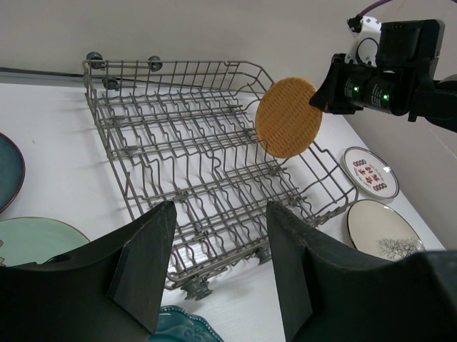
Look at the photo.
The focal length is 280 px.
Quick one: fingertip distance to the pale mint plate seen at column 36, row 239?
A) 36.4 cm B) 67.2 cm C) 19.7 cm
A
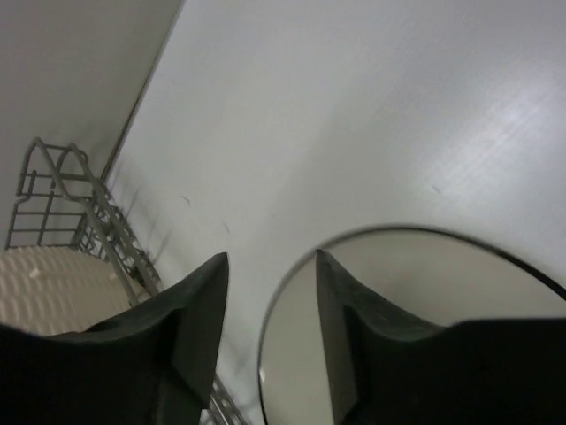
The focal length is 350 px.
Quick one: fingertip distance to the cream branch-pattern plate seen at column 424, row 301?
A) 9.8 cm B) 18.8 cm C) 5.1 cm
A
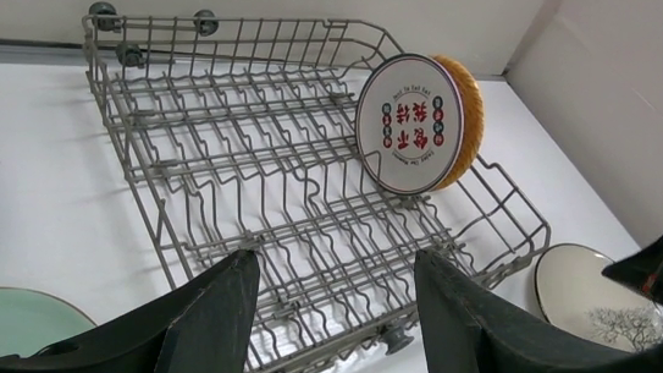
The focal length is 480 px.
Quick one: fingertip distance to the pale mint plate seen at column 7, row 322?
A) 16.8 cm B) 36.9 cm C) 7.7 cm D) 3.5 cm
B
